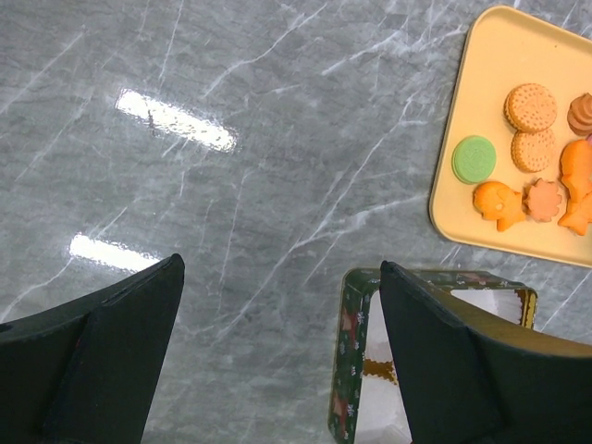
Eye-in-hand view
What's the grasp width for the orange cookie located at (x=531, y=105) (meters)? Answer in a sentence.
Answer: To grasp the orange cookie located at (x=531, y=105), the gripper must open about 0.048 meters.
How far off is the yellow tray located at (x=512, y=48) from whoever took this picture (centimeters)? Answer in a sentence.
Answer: The z-distance from the camera to the yellow tray located at (x=512, y=48) is 35.0 centimeters.
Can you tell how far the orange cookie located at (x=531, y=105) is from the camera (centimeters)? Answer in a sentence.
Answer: The orange cookie located at (x=531, y=105) lies at roughly 34.2 centimeters from the camera.
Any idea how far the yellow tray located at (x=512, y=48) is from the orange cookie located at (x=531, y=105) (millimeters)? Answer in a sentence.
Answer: The distance from the yellow tray located at (x=512, y=48) to the orange cookie located at (x=531, y=105) is 61 millimeters.
